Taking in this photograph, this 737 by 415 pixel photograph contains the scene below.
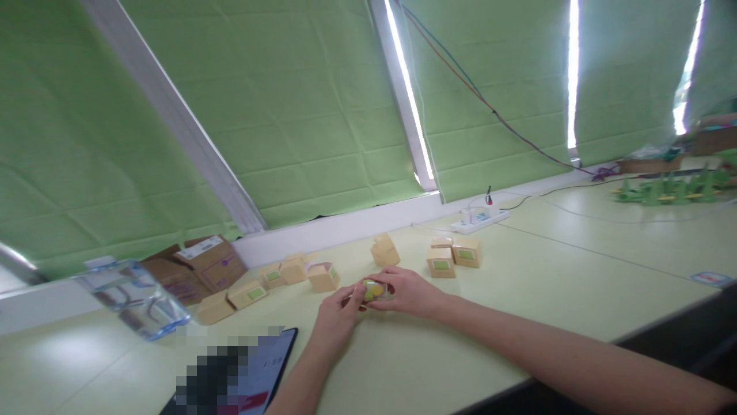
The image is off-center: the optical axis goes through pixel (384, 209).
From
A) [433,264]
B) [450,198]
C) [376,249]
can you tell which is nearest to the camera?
[433,264]

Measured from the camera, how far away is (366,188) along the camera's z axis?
84.1 centimetres

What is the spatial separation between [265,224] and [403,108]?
0.84 m

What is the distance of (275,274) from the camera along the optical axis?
1.752 ft

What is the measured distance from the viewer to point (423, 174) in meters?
0.84

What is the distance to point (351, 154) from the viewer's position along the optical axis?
30.69 inches

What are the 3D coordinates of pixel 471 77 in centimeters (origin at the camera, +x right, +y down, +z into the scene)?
(32.7, -65.7, 70.4)

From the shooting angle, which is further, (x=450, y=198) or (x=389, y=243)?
(x=450, y=198)

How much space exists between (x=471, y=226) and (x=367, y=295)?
458 millimetres

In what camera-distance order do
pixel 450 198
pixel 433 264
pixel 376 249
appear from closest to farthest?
pixel 433 264 → pixel 376 249 → pixel 450 198

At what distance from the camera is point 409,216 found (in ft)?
2.61

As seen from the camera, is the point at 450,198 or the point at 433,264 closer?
the point at 433,264

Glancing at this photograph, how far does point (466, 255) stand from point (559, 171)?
2.903 feet

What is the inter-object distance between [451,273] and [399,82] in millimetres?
876

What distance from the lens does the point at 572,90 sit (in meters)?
0.86

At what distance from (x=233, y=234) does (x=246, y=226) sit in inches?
2.74

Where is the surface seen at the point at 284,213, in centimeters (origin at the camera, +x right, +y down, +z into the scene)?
(-43.4, 1.9, 81.6)

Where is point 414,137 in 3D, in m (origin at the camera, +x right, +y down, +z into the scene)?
(0.126, -0.405, 0.790)

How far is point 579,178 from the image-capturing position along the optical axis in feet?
2.84

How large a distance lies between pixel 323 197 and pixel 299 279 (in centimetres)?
43.9

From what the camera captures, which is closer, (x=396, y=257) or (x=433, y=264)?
(x=433, y=264)

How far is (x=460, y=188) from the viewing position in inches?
31.65

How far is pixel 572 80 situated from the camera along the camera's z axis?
841 millimetres
